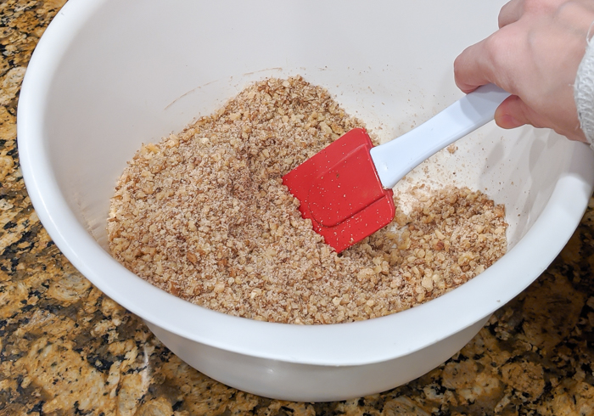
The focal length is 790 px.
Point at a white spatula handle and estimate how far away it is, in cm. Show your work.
Pixel: (436, 133)
Edge pixels: (378, 171), (504, 91)
Size in pixels = √((504 - 378)² + (171 - 91)²) = 149 px
Physical size ≈ 8.0 cm
Distance = focal length · physical size / size in pixels = 790 · 8.0 / 149 = 42.4 cm
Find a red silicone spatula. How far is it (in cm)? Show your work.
Pixel: (378, 169)
Edge pixels: (303, 216), (503, 91)
Size in pixels = √((503 - 303)² + (216 - 91)²) = 236 px
Physical size ≈ 13.9 cm
Distance = focal length · physical size / size in pixels = 790 · 13.9 / 236 = 46.5 cm
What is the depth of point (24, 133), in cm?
38.3
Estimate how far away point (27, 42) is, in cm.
57.1
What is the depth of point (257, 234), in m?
0.470
